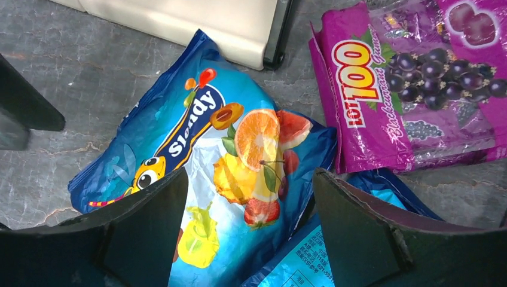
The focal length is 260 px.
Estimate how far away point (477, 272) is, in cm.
4.5
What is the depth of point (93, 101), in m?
0.28
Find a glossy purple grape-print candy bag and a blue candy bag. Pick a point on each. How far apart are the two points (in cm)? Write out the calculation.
Glossy purple grape-print candy bag: at (409, 57), depth ≈ 19.6 cm
Blue candy bag: at (205, 125), depth ≈ 20.5 cm
Gap across the image ≈ 16.6 cm
Depth gap = 20.5 - 19.6 = 0.9 cm
Total distance = √(gap across the image² + depth gap²) = √(16.6² + 0.9²) = 16.6 cm
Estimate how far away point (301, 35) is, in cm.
26.6
